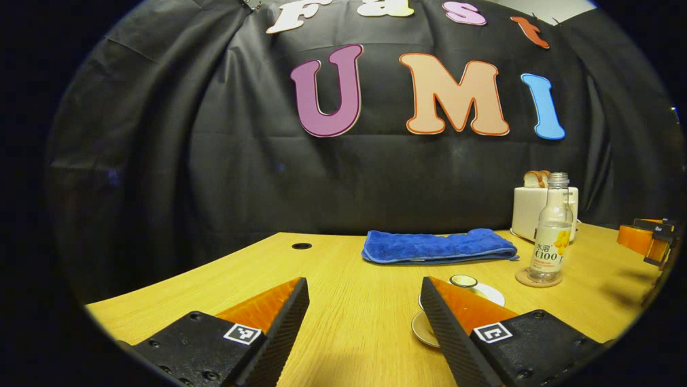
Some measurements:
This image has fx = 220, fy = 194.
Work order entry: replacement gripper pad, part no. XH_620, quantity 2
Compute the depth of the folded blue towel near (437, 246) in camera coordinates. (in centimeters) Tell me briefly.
Depth: 38.3 cm.
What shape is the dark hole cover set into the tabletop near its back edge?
It looks round, like an oval from this angle.
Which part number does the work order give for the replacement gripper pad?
XH_620
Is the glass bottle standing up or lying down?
Standing upright
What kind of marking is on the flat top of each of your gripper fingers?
Each one has a small black and white square tag on it.
